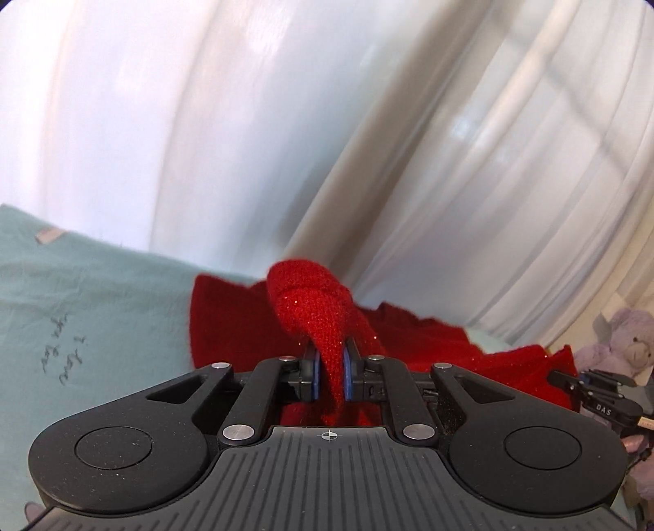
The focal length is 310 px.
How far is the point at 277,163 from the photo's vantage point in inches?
13.44

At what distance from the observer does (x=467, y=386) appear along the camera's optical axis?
82 mm

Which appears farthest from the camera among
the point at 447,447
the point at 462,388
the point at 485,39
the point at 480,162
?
the point at 480,162

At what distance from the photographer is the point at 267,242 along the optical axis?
1.332ft

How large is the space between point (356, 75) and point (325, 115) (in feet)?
0.196

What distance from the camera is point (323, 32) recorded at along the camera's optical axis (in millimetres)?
250

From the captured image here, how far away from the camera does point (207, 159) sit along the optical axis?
0.318m

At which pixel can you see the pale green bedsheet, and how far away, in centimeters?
(93, 294), 25.2 centimeters

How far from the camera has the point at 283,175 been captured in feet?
1.156

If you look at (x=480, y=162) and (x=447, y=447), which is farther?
(x=480, y=162)

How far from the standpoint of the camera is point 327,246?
41.9 cm

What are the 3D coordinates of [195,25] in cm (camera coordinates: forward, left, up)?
(21.5, 13.5, 24.9)

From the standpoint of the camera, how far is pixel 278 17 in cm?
23.1

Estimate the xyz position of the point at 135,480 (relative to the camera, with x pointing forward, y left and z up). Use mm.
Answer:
(40, 37, -41)

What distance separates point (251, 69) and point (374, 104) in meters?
0.142

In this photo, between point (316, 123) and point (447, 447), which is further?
point (316, 123)

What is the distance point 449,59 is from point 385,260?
12.22 inches

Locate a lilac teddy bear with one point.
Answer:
(630, 348)

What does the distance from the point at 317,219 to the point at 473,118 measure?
0.259 meters
